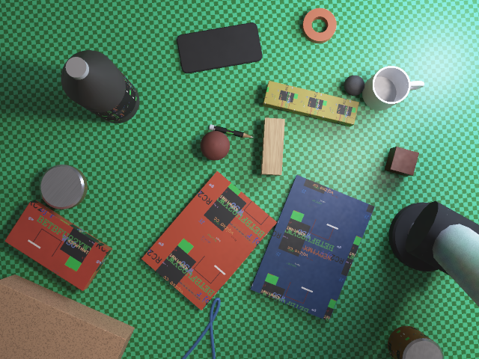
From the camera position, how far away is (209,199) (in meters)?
1.16

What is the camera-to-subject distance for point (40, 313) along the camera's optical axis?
3.504 feet

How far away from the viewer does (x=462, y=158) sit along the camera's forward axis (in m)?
1.18

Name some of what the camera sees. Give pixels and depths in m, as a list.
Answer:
- block (401, 161): 1.137 m
- pencil (229, 132): 1.169 m

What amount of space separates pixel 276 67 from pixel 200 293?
0.46m

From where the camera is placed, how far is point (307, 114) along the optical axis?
1.15 meters

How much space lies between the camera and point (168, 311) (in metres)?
1.17

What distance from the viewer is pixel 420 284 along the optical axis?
1.18m

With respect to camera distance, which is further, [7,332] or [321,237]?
[321,237]

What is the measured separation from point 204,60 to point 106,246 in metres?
0.41

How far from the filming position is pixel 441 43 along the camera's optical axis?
118.9 cm

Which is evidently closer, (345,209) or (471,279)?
(471,279)

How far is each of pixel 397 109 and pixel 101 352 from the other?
0.72m

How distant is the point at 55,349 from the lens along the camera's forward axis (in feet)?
3.50

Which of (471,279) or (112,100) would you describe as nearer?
(471,279)

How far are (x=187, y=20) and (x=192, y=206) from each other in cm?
36.7

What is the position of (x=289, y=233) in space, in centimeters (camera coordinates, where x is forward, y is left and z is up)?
(116.4, -9.6, -10.5)

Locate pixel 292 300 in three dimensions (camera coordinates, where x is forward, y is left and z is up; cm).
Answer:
(116.1, -10.2, -23.3)
